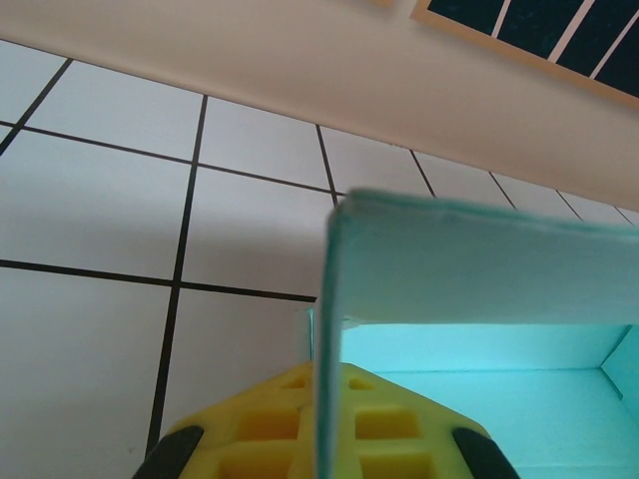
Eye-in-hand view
what's the real distance point (578, 74) to point (617, 177)
A) 0.088 m
B) 0.176 m
=> B) 0.176 m
what's the real distance point (245, 270) to point (276, 435)
A) 0.145 m
B) 0.291 m
=> A) 0.145 m
what's the real distance point (524, 174) to point (256, 202)
A) 0.682 m
B) 0.360 m
=> B) 0.360 m
Please report the distance between the lens and point (524, 174).
A) 0.467 m
B) 1.001 m
=> A) 0.467 m
From this vantage point, how far off is point (408, 68)?
A) 0.369 m
B) 0.639 m
C) 0.213 m
D) 1.108 m
=> A) 0.369 m
What's the z-distance of point (617, 177) from the camera?
A) 0.845 m
B) 0.494 m
C) 1.447 m
=> B) 0.494 m
In this photo, does point (245, 270) lie less than 0.29 m from the point the shot was taken from?
A) No
B) Yes
=> B) Yes
Where along the depth axis is point (578, 74), counting from the camera?
A) 0.394 m
B) 0.673 m
=> A) 0.394 m
